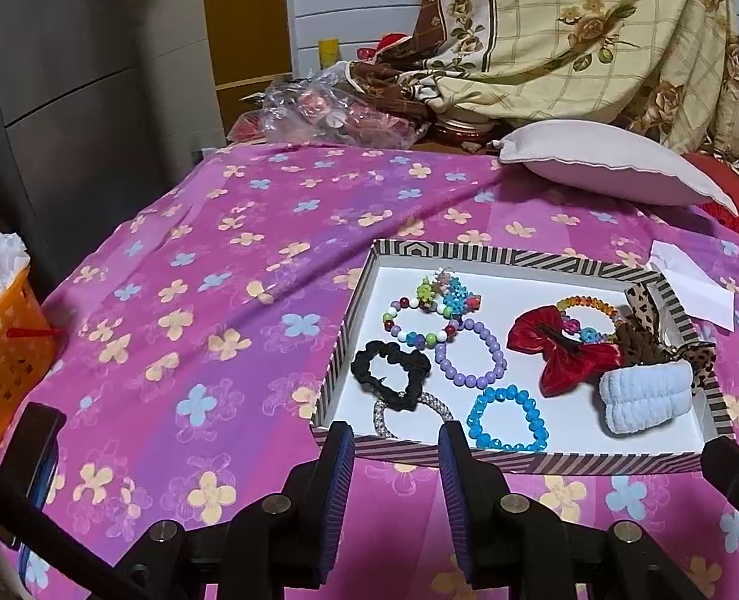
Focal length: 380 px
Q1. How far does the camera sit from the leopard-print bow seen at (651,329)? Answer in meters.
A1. 0.292 meters.

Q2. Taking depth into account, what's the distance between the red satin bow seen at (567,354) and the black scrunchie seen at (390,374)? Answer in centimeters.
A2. 15.0 centimeters.

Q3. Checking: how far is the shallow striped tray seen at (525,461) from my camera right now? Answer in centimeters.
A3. 21.3 centimeters.

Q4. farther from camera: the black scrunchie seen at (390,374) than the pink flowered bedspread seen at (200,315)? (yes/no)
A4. No.

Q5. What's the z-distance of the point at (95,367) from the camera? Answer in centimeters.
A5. 33.3 centimeters.

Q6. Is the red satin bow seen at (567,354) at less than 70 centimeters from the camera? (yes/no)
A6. Yes.

